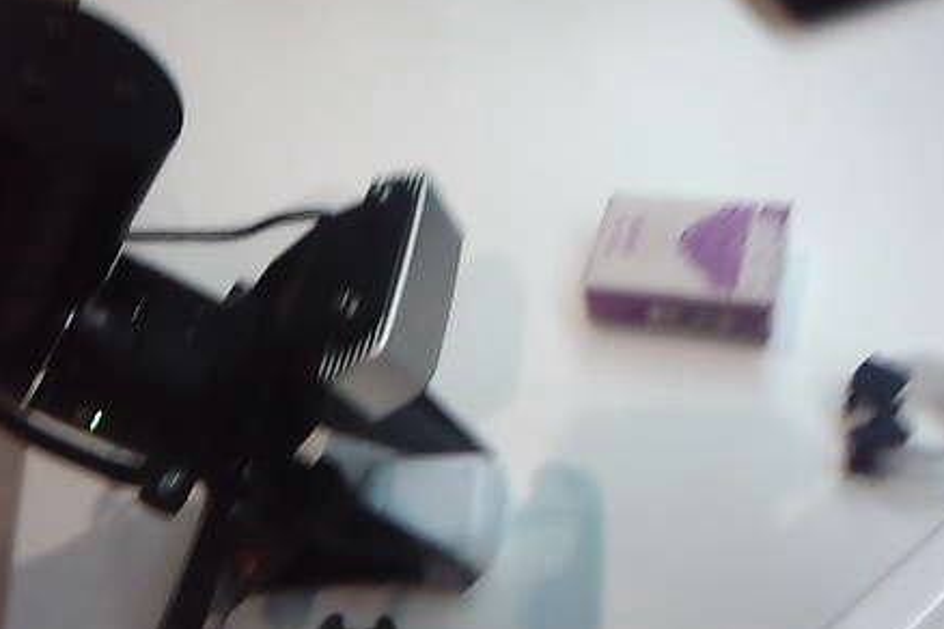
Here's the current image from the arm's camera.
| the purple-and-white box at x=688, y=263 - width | 7 cm. |
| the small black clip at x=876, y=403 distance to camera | 34 cm. |
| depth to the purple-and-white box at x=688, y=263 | 39 cm. |
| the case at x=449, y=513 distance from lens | 35 cm. |
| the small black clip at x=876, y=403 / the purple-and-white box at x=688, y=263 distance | 9 cm. |
